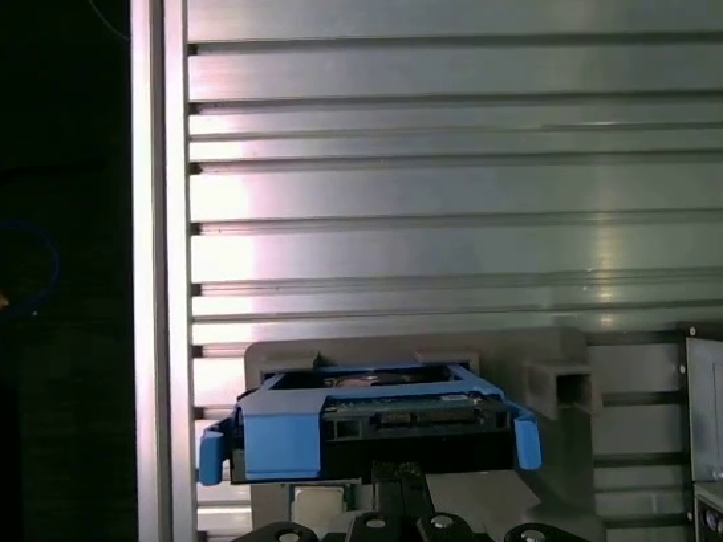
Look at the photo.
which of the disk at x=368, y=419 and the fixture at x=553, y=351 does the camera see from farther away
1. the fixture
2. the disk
1.
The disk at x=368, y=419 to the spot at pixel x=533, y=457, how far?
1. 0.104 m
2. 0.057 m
2.
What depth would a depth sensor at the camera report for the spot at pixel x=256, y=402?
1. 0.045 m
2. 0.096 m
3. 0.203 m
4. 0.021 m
3.
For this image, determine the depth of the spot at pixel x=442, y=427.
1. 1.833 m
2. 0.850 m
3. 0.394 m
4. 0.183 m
4.
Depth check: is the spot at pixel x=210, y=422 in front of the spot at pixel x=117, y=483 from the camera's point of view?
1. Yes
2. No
1.
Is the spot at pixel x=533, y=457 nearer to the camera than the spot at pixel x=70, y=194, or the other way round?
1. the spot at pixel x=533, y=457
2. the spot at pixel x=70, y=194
1.
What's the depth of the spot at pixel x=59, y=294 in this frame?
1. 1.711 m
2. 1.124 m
2.
